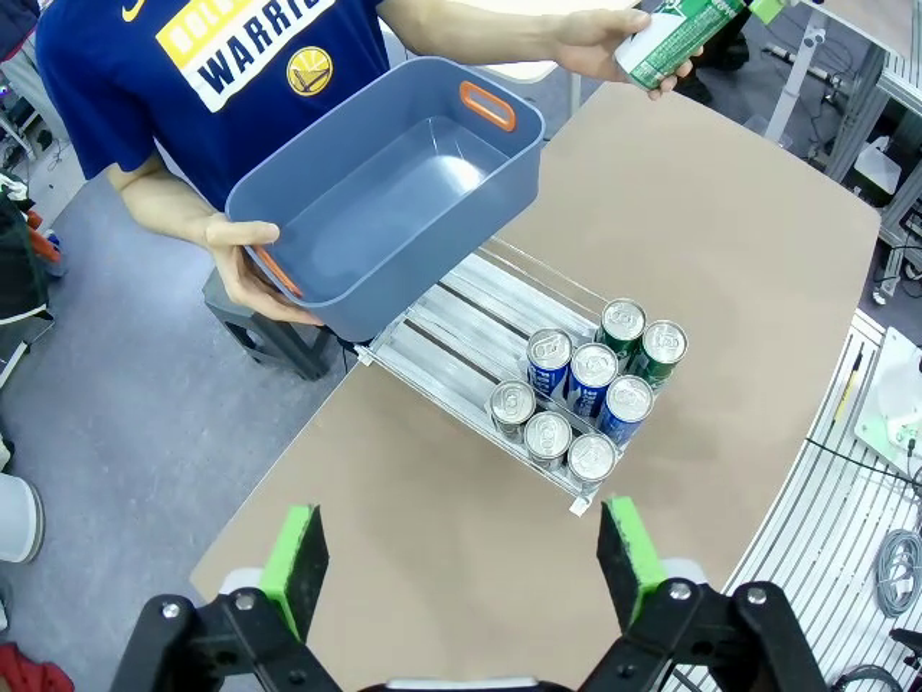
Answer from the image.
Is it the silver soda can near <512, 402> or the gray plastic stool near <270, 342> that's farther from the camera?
gray plastic stool

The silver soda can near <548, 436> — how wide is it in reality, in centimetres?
5.0

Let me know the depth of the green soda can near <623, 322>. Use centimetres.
56.5

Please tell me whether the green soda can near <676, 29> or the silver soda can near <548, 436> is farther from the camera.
silver soda can

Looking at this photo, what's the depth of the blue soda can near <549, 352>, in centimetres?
56.4

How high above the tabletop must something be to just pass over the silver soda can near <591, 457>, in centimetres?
12.7

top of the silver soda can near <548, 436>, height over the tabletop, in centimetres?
12.5

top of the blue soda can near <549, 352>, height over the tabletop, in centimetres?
14.1

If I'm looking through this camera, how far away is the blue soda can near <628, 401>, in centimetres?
53.1

